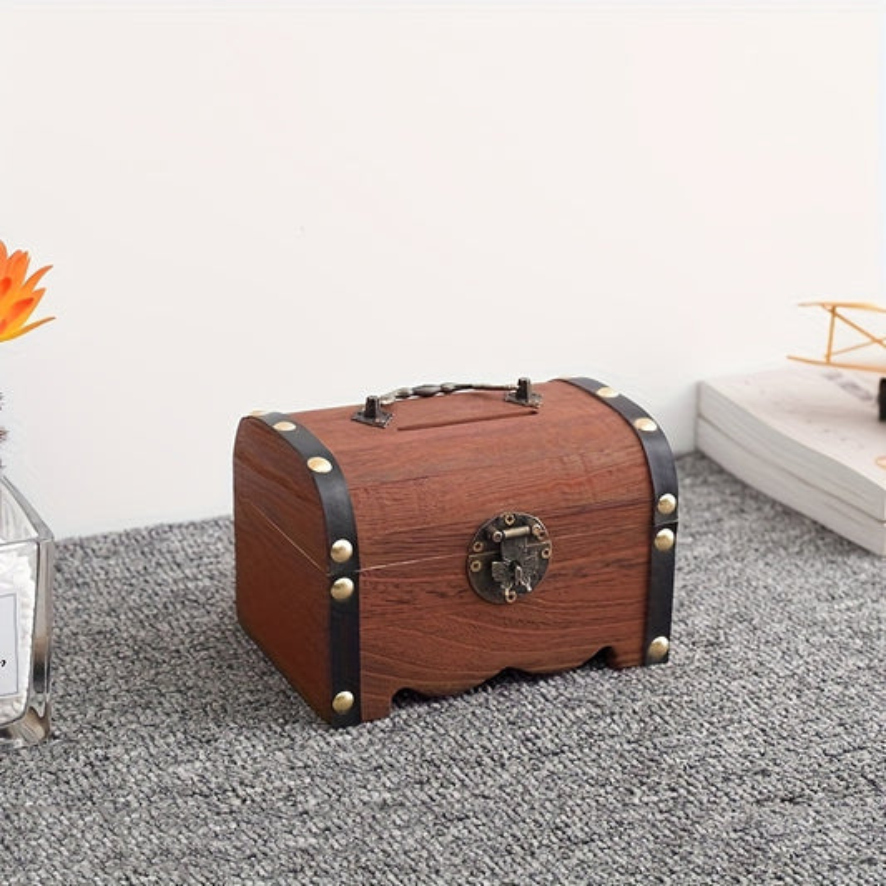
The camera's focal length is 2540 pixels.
Prompt: Please work out how wide the decorative lock plate near (507,557) is. Measure in cm. Round it.
Response: 4

Prompt: What's your best estimate of how long the metal carry handle near (436,389) is in cm? Round it.
Response: 8

Prompt: Tell me how wide the black metal corner bracket near (334,566) is. Measure in cm. Round it.
Response: 1

Prompt: I'd like the real length of the wooden treasure chest box near (454,539), please. Measure in cm. Round it.
Response: 17

Prompt: If I'm looking through this camera, how far away is the wooden treasure chest box near (454,539) in cm? Round it.
Response: 99

